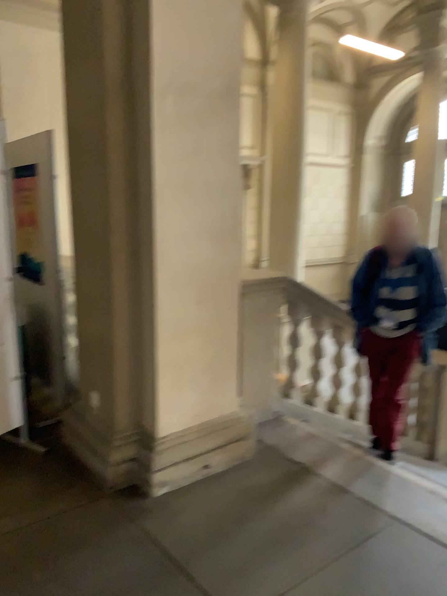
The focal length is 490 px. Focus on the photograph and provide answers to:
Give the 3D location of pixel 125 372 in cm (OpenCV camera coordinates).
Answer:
(-53, 41, 263)

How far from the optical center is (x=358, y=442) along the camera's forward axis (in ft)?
10.3

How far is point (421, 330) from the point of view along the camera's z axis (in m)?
3.10

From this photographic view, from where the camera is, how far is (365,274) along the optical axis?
125 inches

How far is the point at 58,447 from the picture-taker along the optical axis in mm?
2998

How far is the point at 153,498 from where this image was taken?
2520mm

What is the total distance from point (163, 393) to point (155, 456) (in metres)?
0.33

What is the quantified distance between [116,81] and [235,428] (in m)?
1.96

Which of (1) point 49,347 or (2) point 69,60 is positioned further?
(1) point 49,347

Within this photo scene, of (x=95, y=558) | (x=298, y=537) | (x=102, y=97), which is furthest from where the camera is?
(x=102, y=97)

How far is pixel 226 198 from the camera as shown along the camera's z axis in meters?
2.64

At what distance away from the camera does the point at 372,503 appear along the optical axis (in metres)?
2.47

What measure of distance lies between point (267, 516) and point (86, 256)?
1.64m

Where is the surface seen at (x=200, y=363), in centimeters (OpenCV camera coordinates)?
(-13, 37, 270)

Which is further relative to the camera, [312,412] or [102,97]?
[312,412]

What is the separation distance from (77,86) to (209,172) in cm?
84

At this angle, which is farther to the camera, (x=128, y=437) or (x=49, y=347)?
(x=49, y=347)

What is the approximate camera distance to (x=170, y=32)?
7.59 feet

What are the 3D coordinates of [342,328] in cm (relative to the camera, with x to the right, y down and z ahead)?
(95, 26, 399)

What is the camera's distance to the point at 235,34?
2561mm

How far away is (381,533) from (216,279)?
1.47m

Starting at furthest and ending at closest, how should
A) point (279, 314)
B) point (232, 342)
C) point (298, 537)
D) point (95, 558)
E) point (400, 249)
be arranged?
1. point (279, 314)
2. point (400, 249)
3. point (232, 342)
4. point (298, 537)
5. point (95, 558)

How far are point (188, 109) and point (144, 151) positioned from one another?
11.8 inches
